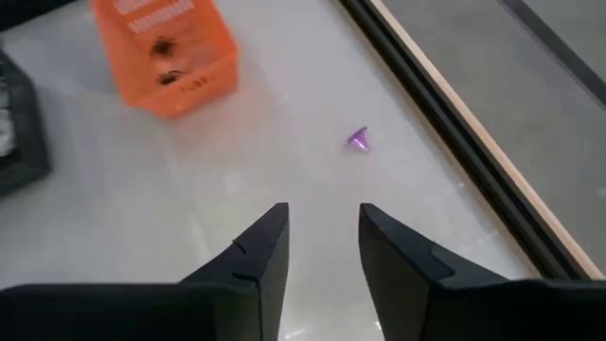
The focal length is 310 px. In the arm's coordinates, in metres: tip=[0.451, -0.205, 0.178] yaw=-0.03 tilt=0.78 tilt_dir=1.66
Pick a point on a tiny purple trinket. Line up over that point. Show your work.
Tiny purple trinket: at (358, 141)
Where the gripper would land: (335, 269)
Offset right in the picture: about 0.027 m
Offset up in the picture: about 0.118 m
Picture right, in the arm's axes = (cos(yaw), sin(yaw)) = (cos(-0.03), sin(-0.03)) = (1.000, -0.030)
Picture up, in the arm's axes = (-sin(yaw), cos(yaw)) = (0.030, 1.000)
Move = offset right * picture right + offset up * picture up = 0.027 * (1.000, -0.030) + 0.118 * (0.030, 1.000) = (0.031, 0.117) m
New position = tip + move = (0.451, -0.205) + (0.031, 0.117) = (0.482, -0.088) m
Distance to move = sqrt(0.031^2 + 0.117^2) = 0.121 m
Already lined up (within 0.02 m)? 0.121 >= 0.02, so no
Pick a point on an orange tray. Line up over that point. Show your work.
Orange tray: at (167, 39)
Where the gripper would land: (335, 269)
Offset right in the picture: about -0.186 m
Offset up in the picture: about 0.257 m
Picture right, in the arm's axes = (cos(yaw), sin(yaw)) = (cos(-0.03), sin(-0.03)) = (1.000, -0.030)
Picture up, in the arm's axes = (-sin(yaw), cos(yaw)) = (0.030, 1.000)
Move = offset right * picture right + offset up * picture up = -0.186 * (1.000, -0.030) + 0.257 * (0.030, 1.000) = (-0.178, 0.263) m
New position = tip + move = (0.451, -0.205) + (-0.178, 0.263) = (0.273, 0.058) m
Distance to move = sqrt((-0.178)^2 + 0.263^2) = 0.318 m
Already lined up (within 0.02 m)? 0.318 >= 0.02, so no
